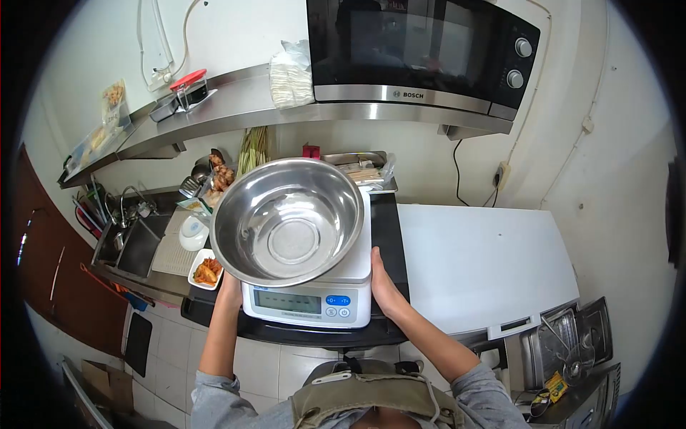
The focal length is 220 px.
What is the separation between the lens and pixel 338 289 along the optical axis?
13.90 inches

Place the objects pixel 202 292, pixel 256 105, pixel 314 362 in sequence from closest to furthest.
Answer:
pixel 202 292
pixel 256 105
pixel 314 362

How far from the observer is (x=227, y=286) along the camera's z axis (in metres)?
0.325

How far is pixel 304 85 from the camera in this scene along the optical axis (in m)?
0.353

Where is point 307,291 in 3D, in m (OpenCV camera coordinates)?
(-0.070, 0.135, 0.356)

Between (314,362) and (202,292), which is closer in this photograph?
(202,292)

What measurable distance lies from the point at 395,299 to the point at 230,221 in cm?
29.1

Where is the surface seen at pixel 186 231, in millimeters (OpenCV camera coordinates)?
(-770, 91, 833)

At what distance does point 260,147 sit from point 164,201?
0.971m

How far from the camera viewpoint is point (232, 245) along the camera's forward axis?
1.030 feet

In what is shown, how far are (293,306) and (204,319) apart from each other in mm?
238

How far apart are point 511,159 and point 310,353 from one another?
5.306 feet

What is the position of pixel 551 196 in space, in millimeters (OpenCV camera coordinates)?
(1256, -100, 906)

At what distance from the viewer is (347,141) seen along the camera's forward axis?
81.8 centimetres

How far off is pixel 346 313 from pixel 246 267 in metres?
0.187

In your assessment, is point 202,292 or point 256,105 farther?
point 256,105

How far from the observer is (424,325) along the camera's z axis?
308 mm

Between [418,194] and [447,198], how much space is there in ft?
0.605

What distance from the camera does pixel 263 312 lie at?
14.01 inches

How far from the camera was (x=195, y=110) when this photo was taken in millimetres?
459

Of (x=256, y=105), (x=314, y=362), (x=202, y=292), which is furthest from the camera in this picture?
(x=314, y=362)

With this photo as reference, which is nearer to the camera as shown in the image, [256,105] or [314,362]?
[256,105]

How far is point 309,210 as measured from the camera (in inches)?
16.32
